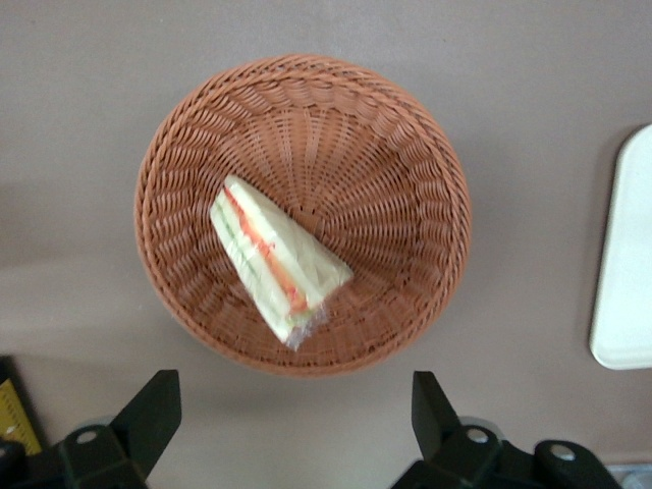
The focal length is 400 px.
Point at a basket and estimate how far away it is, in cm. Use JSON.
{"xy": [333, 142], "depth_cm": 35.2}
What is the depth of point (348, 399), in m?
0.473
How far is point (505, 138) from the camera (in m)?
0.363
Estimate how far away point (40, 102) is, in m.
0.360
